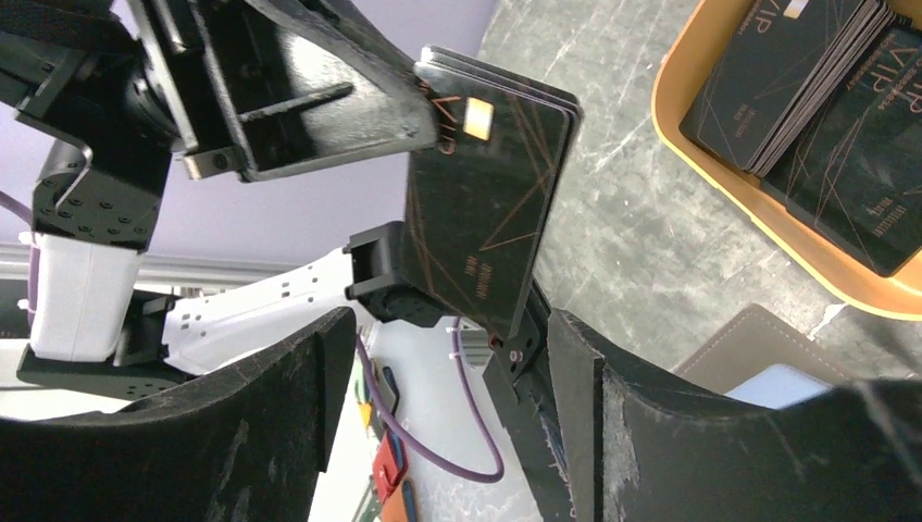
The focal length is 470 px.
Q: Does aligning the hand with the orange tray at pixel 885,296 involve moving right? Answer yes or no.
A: yes
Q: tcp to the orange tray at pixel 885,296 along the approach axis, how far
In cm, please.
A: 3.1 cm
